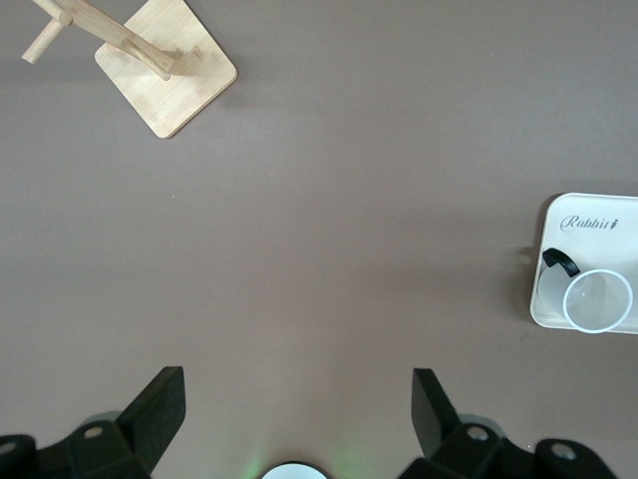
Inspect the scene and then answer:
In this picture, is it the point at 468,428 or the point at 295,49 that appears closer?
the point at 468,428

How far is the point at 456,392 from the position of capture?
2.205ft

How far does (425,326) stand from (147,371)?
0.50 metres

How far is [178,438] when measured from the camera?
713mm

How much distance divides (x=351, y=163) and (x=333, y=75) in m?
0.13

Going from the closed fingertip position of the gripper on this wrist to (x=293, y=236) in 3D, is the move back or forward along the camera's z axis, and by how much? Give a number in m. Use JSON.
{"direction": "forward", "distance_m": 0.467}

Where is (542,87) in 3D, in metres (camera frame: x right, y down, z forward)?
(0.330, -0.234, 0.573)

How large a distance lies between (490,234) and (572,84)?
0.25m

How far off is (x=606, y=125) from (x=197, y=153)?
63.0cm

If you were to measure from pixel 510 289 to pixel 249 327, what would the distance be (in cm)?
44.2

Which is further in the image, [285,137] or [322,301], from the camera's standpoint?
[322,301]

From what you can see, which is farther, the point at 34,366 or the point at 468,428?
the point at 34,366

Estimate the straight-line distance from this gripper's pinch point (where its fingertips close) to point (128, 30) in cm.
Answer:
48.4

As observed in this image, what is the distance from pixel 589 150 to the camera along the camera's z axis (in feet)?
1.93

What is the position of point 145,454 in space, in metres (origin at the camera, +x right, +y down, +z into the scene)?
(-0.056, 0.066, 0.121)

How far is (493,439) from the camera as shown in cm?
10.2

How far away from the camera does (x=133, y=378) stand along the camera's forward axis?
2.272ft

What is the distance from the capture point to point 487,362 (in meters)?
0.66

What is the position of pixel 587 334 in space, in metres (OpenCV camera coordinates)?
(0.446, 0.153, 0.643)

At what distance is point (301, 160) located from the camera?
60.9cm

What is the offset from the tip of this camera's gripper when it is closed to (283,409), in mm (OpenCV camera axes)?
(-59, 236, 528)

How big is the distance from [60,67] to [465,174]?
654mm

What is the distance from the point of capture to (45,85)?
0.60m

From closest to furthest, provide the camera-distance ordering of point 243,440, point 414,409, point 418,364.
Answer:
point 414,409 < point 418,364 < point 243,440

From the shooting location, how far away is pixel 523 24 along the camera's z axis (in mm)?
558

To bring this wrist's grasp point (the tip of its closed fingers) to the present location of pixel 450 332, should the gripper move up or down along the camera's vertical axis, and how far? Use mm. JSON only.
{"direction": "down", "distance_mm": 88}

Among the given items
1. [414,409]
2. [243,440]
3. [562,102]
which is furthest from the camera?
[243,440]
